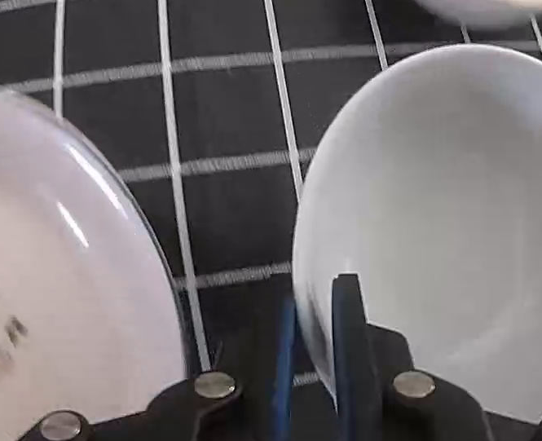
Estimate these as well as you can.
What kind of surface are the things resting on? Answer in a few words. a black cloth with white grid lines
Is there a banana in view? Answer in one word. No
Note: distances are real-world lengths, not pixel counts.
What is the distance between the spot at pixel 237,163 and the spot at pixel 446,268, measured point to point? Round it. 0.10 meters
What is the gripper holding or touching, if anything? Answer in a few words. the rim of a white bowl
